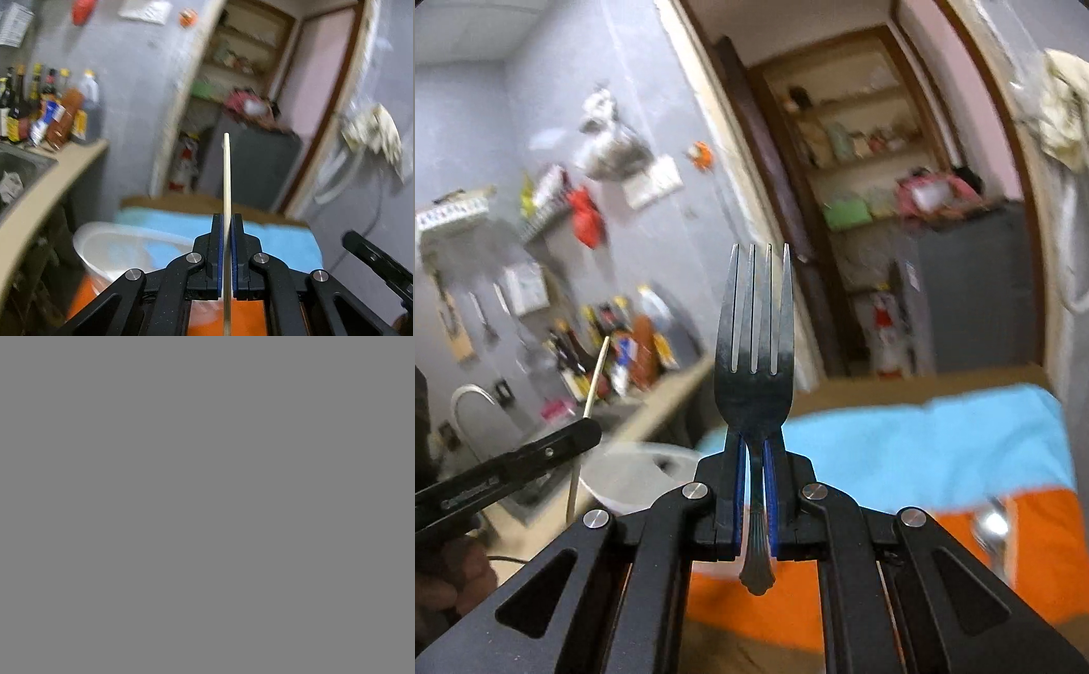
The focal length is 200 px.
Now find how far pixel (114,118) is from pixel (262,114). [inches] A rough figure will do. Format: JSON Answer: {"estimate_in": 41}
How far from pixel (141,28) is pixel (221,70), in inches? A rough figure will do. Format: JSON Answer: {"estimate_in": 57}
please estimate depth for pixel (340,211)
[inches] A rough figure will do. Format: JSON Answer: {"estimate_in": 30}
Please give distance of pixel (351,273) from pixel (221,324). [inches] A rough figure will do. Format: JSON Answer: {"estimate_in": 29}
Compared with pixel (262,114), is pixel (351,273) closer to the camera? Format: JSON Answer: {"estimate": true}
